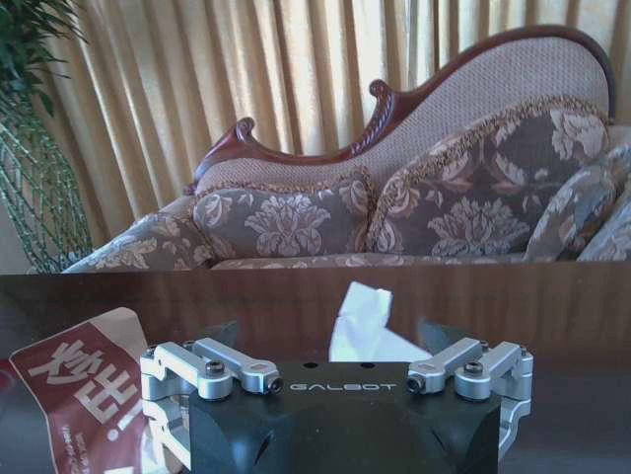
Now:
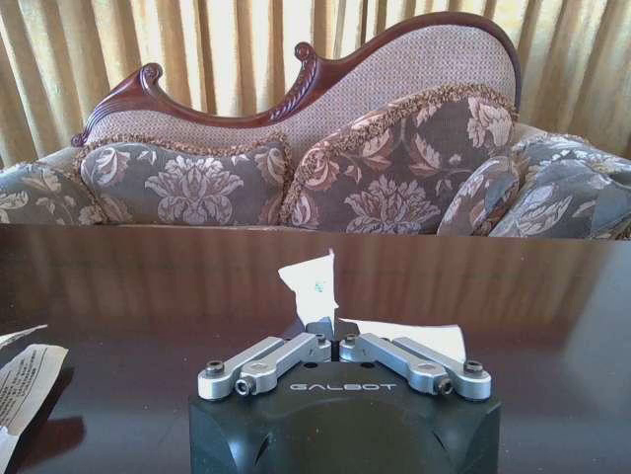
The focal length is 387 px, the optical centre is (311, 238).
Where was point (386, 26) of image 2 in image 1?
[460, 49]
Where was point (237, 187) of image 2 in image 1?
[324, 219]
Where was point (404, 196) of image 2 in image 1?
[489, 215]
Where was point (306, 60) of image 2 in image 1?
[381, 96]
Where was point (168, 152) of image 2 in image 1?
[262, 194]
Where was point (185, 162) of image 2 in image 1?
[278, 201]
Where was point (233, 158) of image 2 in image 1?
[319, 193]
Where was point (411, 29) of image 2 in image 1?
[484, 50]
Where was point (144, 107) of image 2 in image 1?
[241, 155]
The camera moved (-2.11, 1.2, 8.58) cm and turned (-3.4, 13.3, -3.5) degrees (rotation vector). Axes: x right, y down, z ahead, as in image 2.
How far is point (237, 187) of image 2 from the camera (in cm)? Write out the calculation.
Match in image 1: (324, 219)
Lens distortion: small
With the camera's turn undone = (324, 219) rotated by (3.4, -13.3, 3.5) degrees = (235, 193)
Disparity in y = 193 - 187 = 6 px, too small to triangulate
Depth by eye ≈ 129.0 cm
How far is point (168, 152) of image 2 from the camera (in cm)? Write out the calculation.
Match in image 1: (262, 194)
Lens distortion: small
With the camera's turn undone = (262, 194) rotated by (3.4, -13.3, 3.5) degrees = (169, 161)
Disparity in y = 161 - 152 = 9 px, too small to triangulate
Depth by eye ≈ 128.8 cm
